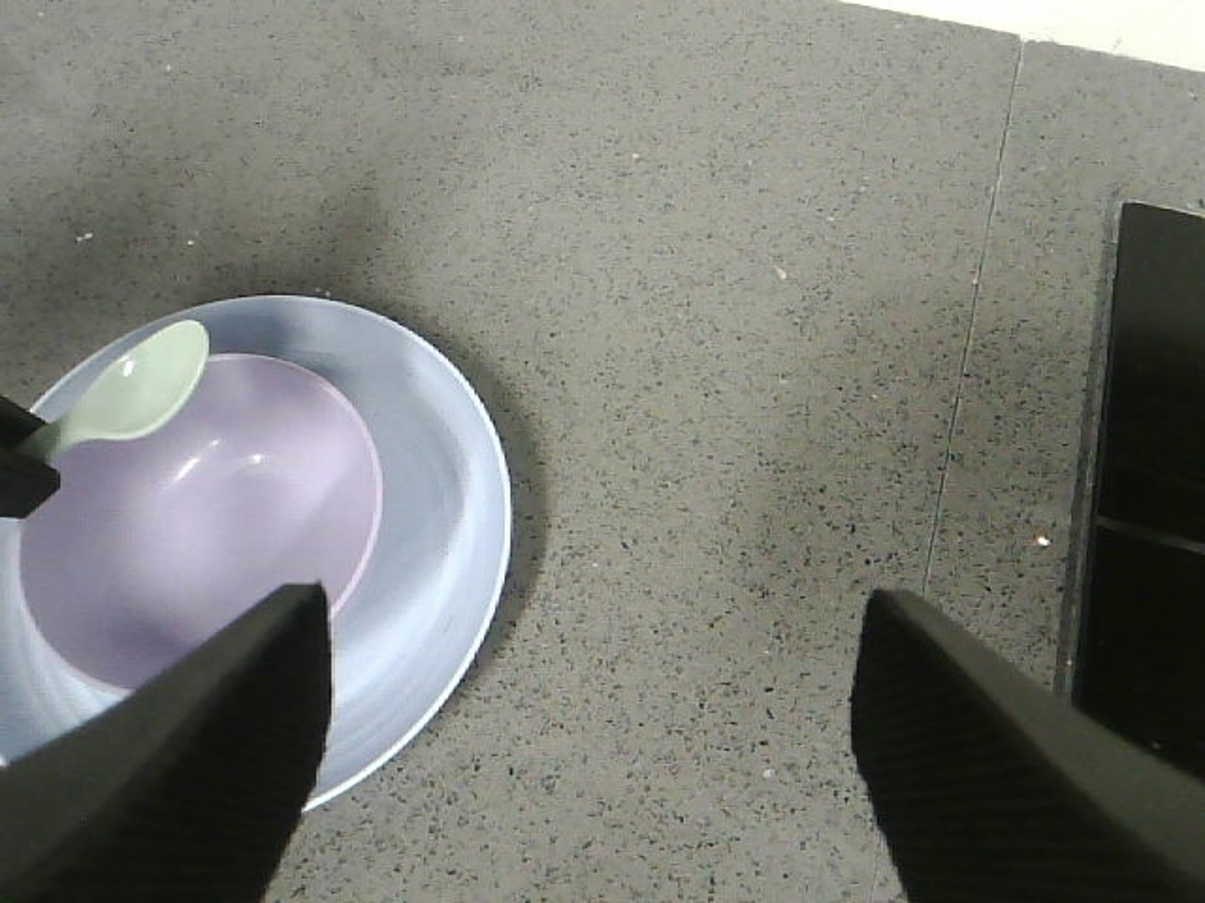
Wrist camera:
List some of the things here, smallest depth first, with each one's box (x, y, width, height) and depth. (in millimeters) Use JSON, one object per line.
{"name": "light blue plate", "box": [0, 295, 512, 512], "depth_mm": 377}
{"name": "light purple bowl", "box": [21, 354, 361, 335], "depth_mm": 408}

